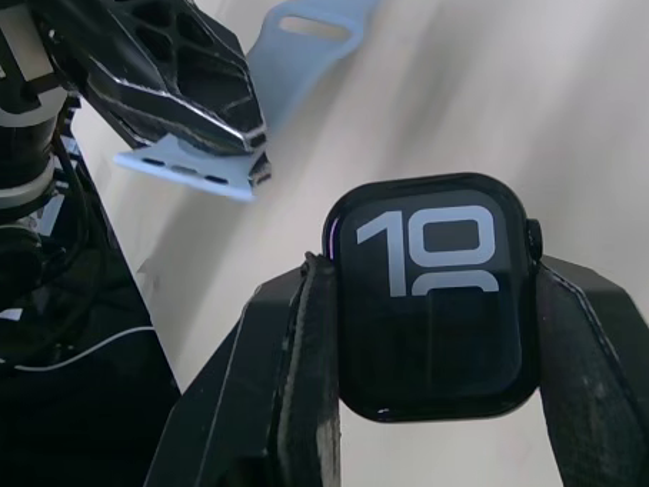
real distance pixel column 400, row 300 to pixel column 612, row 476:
0.04 metres.
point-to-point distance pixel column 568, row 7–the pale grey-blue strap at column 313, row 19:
0.08 metres.
